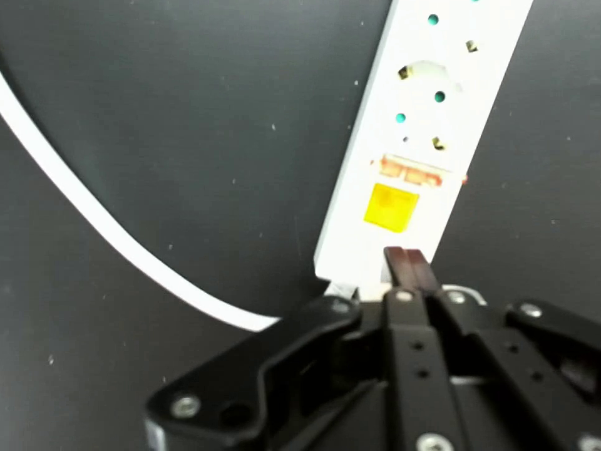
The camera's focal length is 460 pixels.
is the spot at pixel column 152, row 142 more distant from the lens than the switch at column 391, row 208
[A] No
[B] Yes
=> [B]
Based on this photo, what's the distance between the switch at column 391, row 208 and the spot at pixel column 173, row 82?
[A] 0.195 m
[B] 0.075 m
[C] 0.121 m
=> [C]
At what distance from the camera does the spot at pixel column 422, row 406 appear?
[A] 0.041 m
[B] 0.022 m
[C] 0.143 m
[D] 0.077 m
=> [D]
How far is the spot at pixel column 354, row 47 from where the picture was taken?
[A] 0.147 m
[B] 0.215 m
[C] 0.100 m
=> [B]
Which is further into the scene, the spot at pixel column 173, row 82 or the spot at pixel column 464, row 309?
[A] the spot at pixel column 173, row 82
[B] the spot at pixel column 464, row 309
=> [A]
